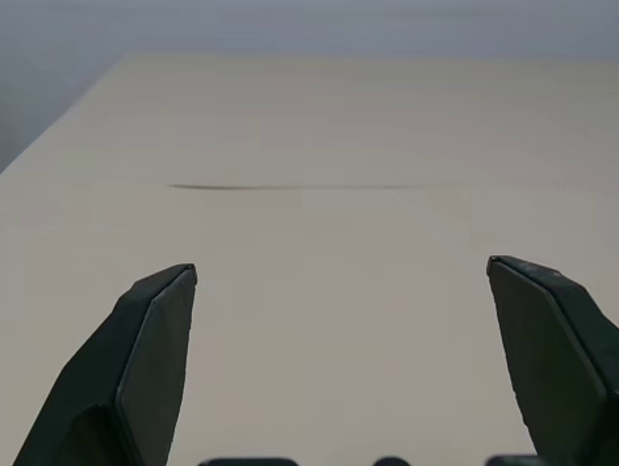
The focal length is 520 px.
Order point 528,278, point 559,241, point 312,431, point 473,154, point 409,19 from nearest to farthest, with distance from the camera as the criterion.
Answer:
point 528,278, point 312,431, point 559,241, point 473,154, point 409,19

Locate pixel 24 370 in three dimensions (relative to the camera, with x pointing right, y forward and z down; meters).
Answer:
(-0.141, 0.251, 0.068)

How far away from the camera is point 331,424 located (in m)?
0.231

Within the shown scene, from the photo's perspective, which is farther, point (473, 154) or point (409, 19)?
point (409, 19)

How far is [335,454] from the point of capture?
8.53 inches

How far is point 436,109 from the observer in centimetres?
67.2

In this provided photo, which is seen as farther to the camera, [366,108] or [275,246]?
[366,108]

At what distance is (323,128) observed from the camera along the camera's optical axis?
602mm

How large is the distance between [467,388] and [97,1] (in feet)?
2.728

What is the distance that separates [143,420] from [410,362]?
0.205 metres

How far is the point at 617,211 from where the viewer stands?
1.446ft

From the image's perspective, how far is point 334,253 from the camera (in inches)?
14.43

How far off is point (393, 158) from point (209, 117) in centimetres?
23.2

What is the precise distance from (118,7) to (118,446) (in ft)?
2.909

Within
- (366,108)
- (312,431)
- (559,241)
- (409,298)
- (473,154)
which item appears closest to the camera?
(312,431)

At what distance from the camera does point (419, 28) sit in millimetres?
829

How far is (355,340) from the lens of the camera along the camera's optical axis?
28.4cm

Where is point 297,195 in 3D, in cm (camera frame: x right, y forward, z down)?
(-1.0, 45.1, -3.2)

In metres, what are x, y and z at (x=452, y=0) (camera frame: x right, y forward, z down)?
(0.219, 0.809, -0.354)

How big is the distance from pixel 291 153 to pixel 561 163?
0.272m

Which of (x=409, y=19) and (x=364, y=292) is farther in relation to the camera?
(x=409, y=19)

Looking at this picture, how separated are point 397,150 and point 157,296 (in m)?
0.471

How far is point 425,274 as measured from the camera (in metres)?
0.347
